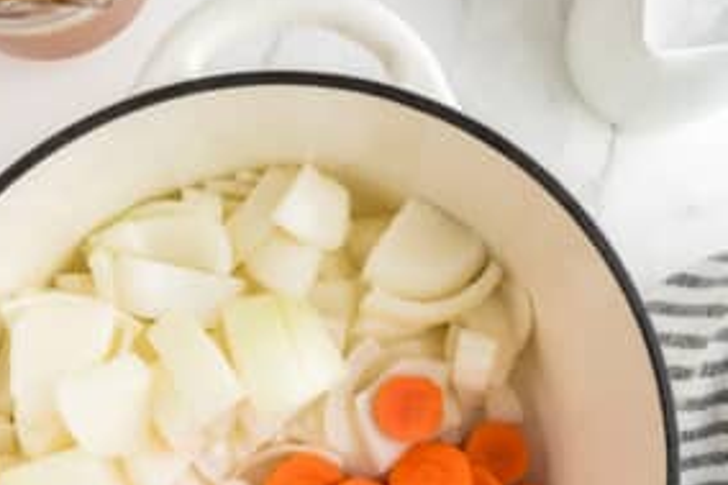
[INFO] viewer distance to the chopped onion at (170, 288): 0.75m
